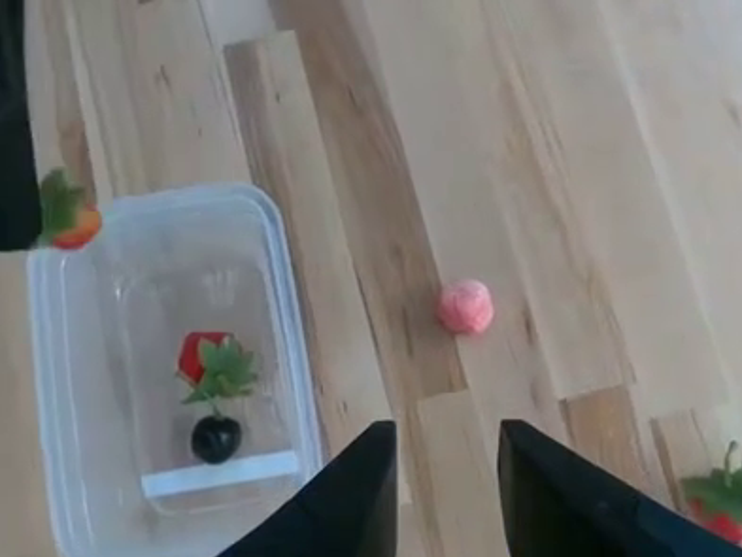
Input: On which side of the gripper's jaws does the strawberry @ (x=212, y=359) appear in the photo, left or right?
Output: Left.
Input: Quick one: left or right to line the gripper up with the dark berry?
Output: Left.
